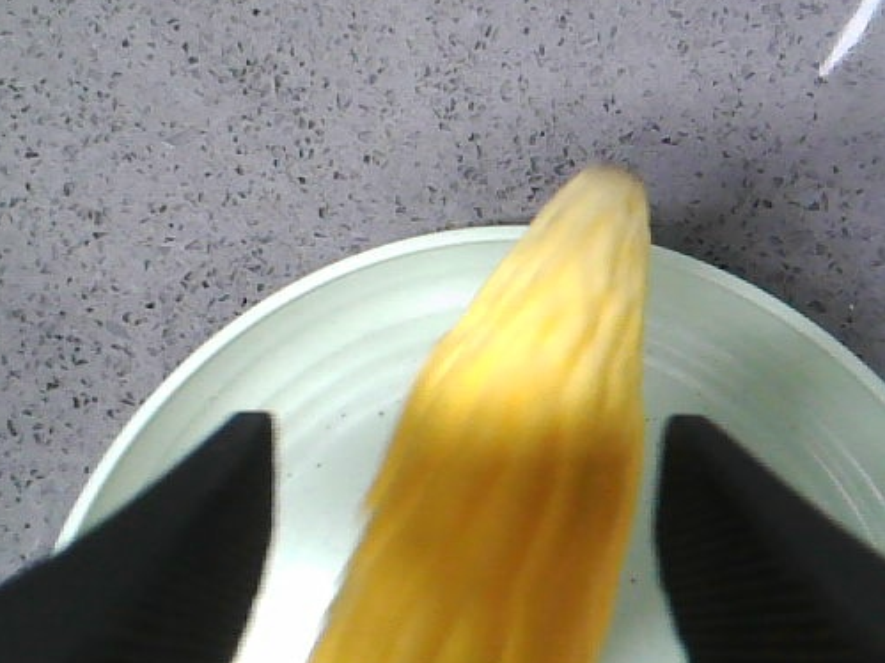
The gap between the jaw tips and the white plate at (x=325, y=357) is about 8 cm.
